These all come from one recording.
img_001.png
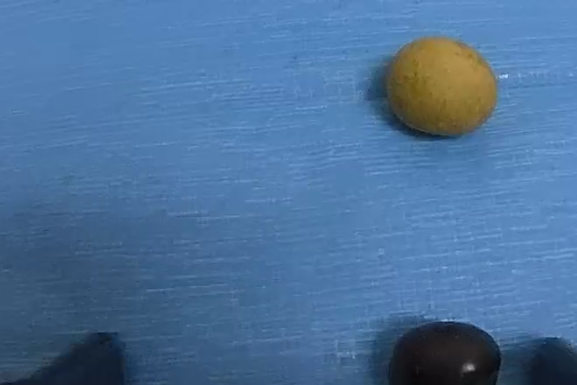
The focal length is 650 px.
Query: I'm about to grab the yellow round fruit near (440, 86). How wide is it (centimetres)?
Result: 3.1cm.
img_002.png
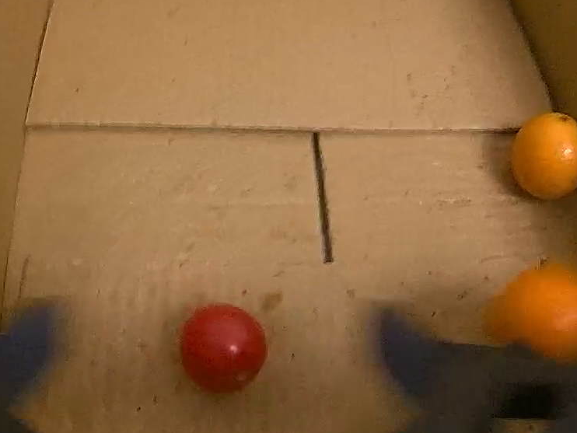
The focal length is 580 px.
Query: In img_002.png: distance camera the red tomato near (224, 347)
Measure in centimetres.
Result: 18.6cm.
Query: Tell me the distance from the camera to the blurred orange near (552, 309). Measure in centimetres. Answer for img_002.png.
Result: 17.4cm.
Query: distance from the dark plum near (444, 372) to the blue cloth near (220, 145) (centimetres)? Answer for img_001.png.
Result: 8.4cm.
